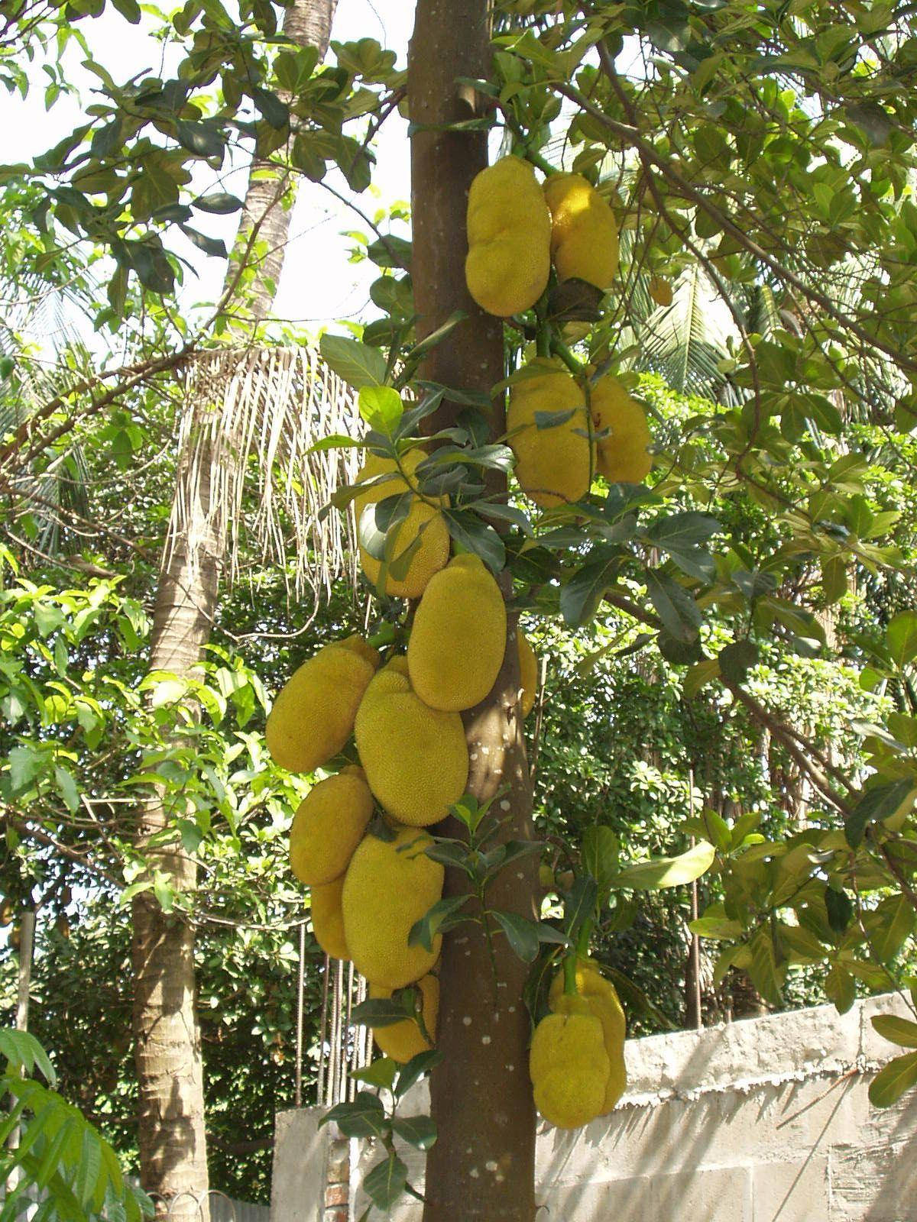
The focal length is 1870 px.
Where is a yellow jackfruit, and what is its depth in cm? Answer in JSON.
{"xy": [507, 238], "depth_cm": 341.4}
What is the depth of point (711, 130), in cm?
425.8
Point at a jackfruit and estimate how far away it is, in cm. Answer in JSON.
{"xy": [409, 751], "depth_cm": 320.3}
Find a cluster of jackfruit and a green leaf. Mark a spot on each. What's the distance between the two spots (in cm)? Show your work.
Cluster of jackfruit: pixel (389, 779), depth: about 321.4 cm
Green leaf: pixel (668, 871), depth: about 339.6 cm
Difference in the image plane: about 53.1 cm
Depth difference = 339.6 - 321.4 = 18.2 cm
Straight-line distance = sqrt(difference in the image plane^2 + depth difference^2) = sqrt(53.1^2 + 18.2^2) = 56.1 cm
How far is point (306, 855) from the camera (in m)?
3.325
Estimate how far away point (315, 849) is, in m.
3.308
